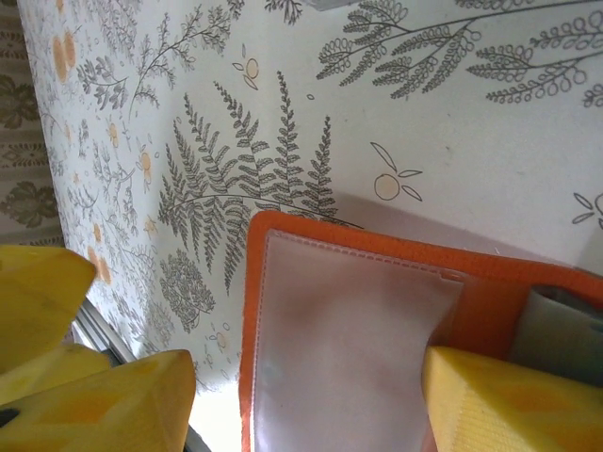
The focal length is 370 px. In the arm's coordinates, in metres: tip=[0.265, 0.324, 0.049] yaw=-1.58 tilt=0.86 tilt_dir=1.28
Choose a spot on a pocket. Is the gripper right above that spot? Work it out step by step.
Pocket: at (306, 405)
Going straight down, the gripper lands at: (344, 345)
Error right in the picture ≈ -0.013 m
Error up in the picture ≈ -0.025 m
Picture right, in the arm's axes = (cos(yaw), sin(yaw)) = (cos(-1.58), sin(-1.58)) = (-0.009, -1.000)
Picture up, in the arm's axes = (-sin(yaw), cos(yaw)) = (1.000, -0.009)
Move = error right · picture right + error up · picture up = -0.013 · (-0.009, -1.000) + (-0.025) · (1.000, -0.009) = (-0.025, 0.013) m
Goal = tip + move = (0.265, 0.324) + (-0.025, 0.013) = (0.240, 0.337) m
Length of the move = √((-0.025)² + 0.013²) = 0.028 m
Lined up (within 0.02 m)? 0.028 ≥ 0.02, so no
